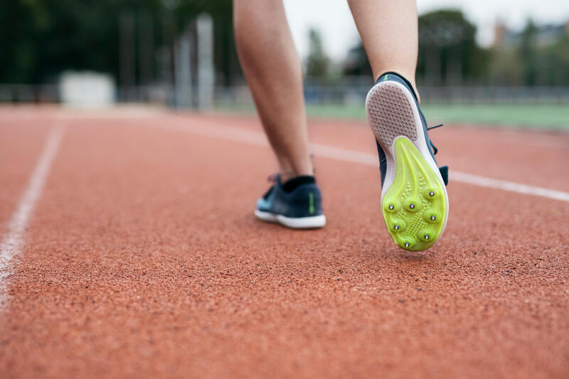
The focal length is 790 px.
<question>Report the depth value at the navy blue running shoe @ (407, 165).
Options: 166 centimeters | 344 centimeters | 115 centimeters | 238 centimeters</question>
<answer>115 centimeters</answer>
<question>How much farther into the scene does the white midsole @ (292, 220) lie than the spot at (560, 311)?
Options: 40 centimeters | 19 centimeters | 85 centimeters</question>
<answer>40 centimeters</answer>
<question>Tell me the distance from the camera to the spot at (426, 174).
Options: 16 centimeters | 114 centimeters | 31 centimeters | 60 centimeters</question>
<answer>114 centimeters</answer>
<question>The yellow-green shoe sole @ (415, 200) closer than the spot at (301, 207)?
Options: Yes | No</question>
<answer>Yes</answer>
